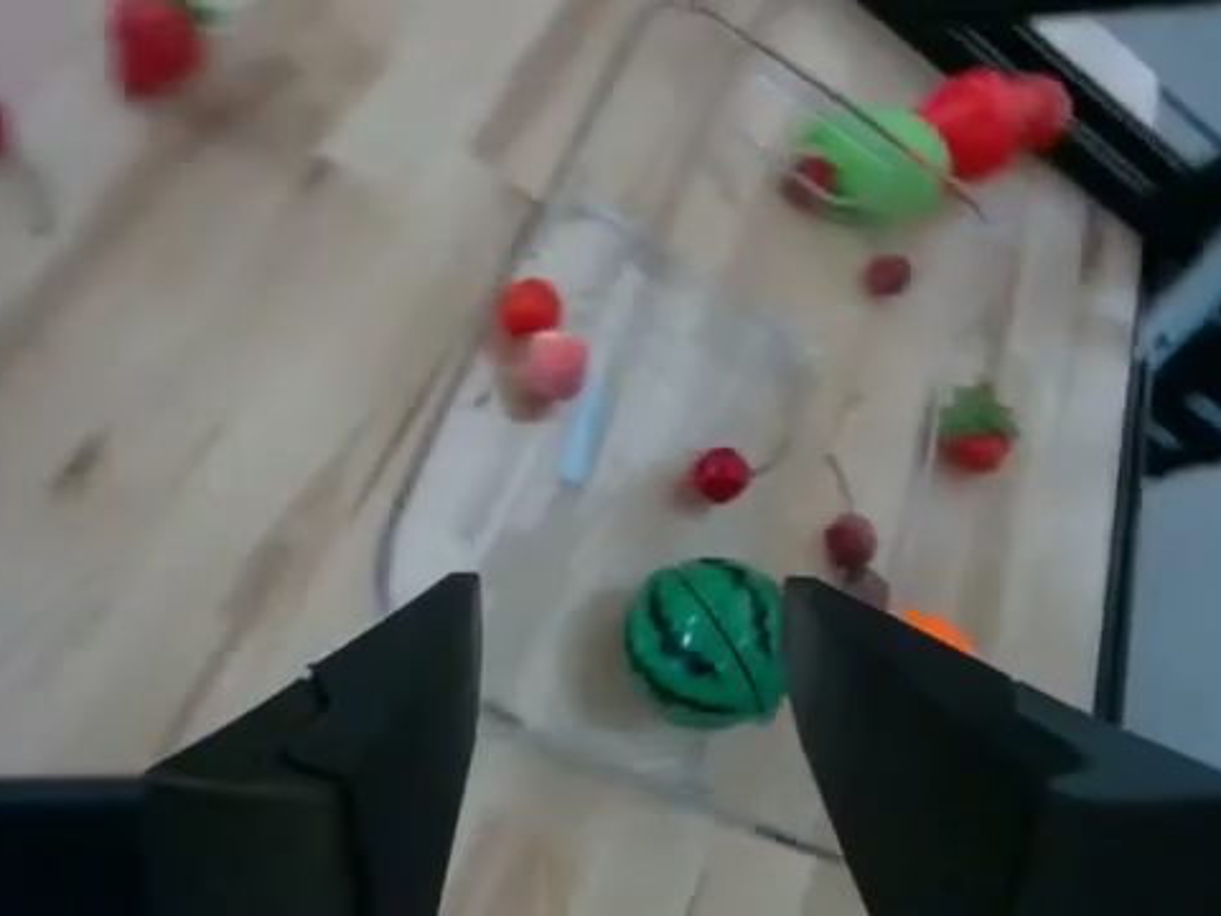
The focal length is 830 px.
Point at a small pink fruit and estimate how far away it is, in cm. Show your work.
Pixel: (555, 352)
Edge pixels: (542, 398), (564, 333)
Span in the image = √((564 - 542)² + (398 - 333)²) = 69 px
Physical span ≈ 2.8 cm
Depth = focal length · physical span / span in the image = 830 · 2.8 / 69 = 33.7 cm
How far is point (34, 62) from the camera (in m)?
0.30
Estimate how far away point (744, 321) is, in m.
0.40
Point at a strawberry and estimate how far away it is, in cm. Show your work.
Pixel: (978, 421)
Edge pixels: (978, 382), (978, 471)
Span in the image = 471 - 382 = 89 px
Physical span ≈ 4.5 cm
Depth = focal length · physical span / span in the image = 830 · 4.5 / 89 = 42.0 cm
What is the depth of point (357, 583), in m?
0.29
